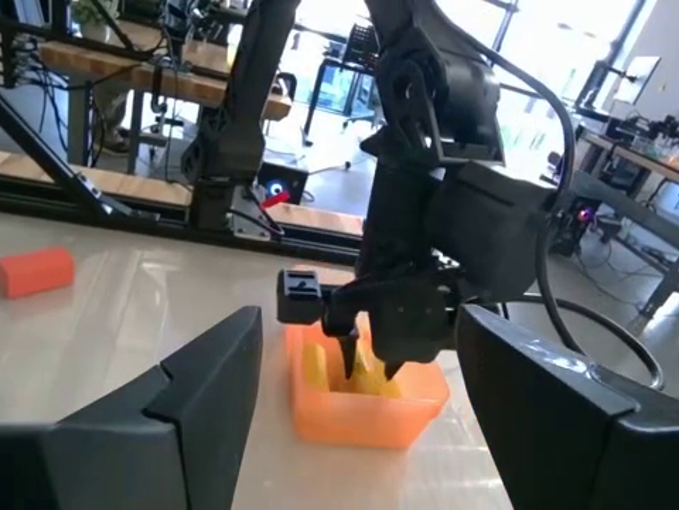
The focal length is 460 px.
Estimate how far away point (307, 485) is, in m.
0.345
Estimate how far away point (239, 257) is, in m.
0.600
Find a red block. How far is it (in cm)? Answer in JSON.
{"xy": [36, 271], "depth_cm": 43.4}
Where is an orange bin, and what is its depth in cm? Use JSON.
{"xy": [340, 418], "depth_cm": 36.2}
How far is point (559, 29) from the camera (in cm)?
392.2
